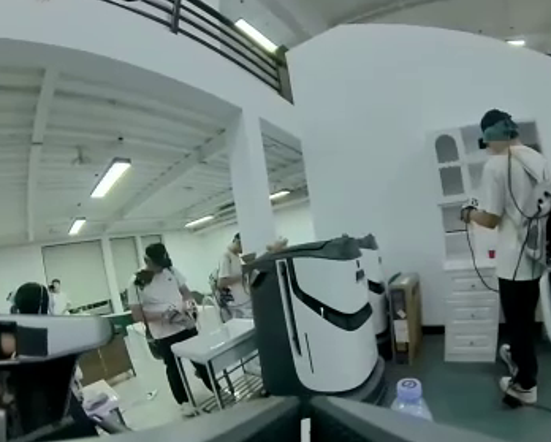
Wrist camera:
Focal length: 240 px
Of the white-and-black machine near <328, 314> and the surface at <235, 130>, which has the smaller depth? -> white-and-black machine near <328, 314>
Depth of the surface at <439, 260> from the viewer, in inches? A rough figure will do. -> 72
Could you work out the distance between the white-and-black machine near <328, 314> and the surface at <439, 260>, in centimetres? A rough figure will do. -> 142
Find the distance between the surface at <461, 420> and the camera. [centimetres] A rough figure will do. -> 73
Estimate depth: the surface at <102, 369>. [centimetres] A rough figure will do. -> 233
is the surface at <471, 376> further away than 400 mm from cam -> Yes
